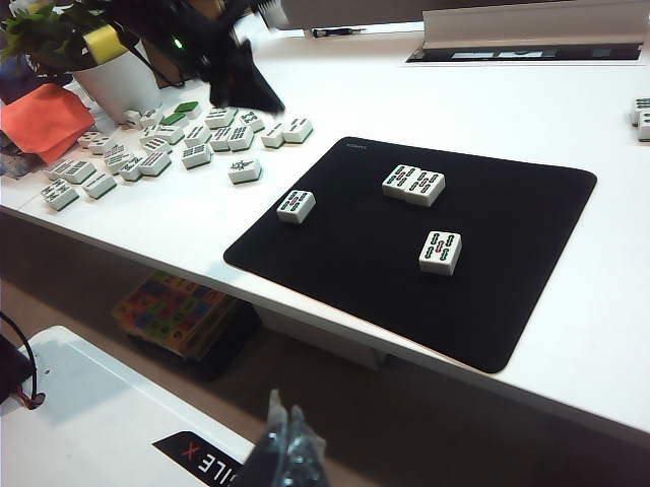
The camera sees the spot at (310, 342) at a depth of 141.2 centimeters.
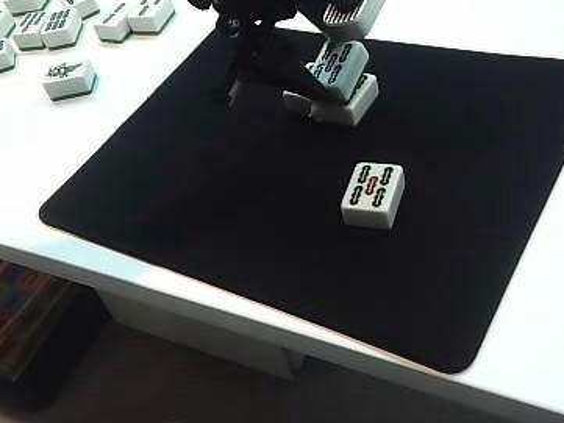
The camera sees the spot at (161, 364) at a depth of 140.7 centimeters.
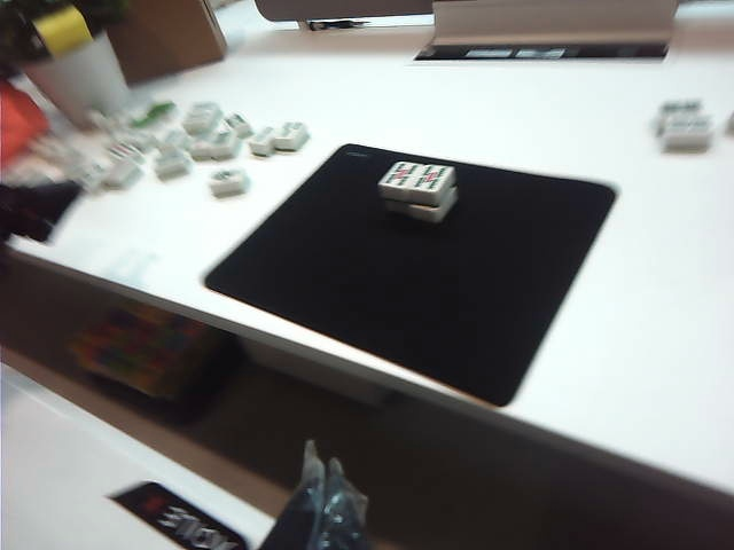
The camera sees the spot at (702, 346) at a depth of 40.0 centimeters.
